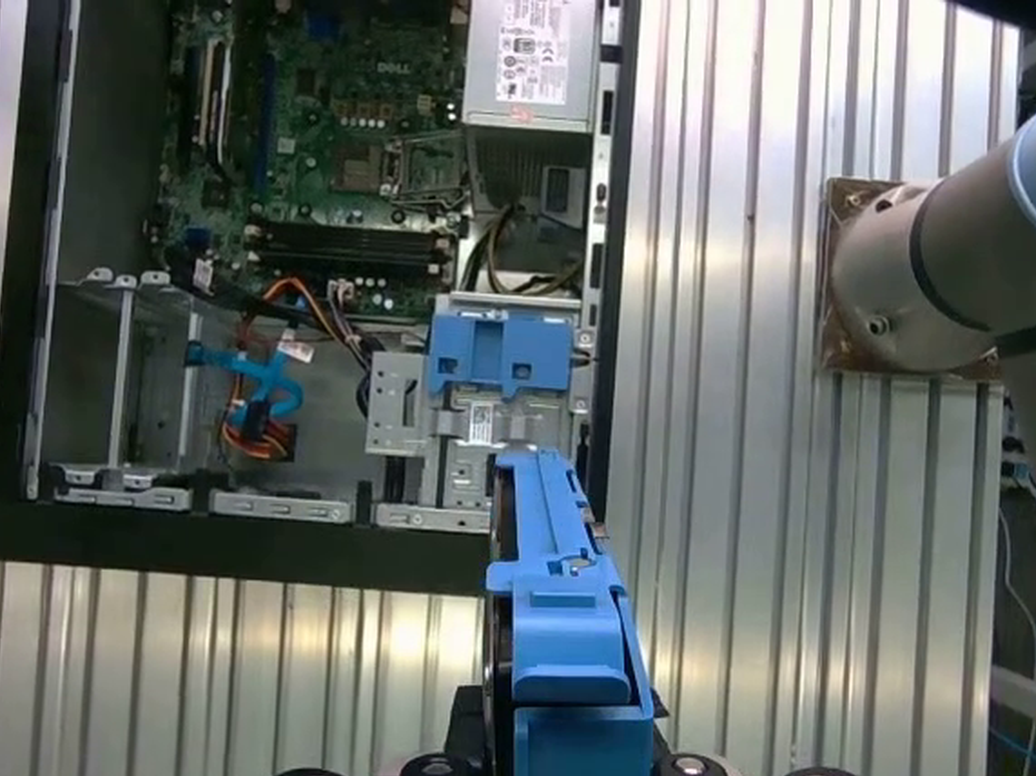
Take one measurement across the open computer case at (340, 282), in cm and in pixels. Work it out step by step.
Real size ≈ 35.4 cm
Endpoints: (8, 260), (616, 302)
Size in the image = √((616 − 8)² + (302 − 260)²) = 609 px
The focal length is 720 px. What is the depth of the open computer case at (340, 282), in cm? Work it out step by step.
Distance = focal length × real size / size in the image = 720 × 35.4 / 609 = 41.9 cm
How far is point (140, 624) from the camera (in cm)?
58.5
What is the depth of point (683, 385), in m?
0.591
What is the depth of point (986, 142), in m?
0.596
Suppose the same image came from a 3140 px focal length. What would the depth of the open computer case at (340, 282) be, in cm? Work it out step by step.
Distance = focal length × real size / size in the image = 3140 × 35.4 / 609 = 182.5 cm
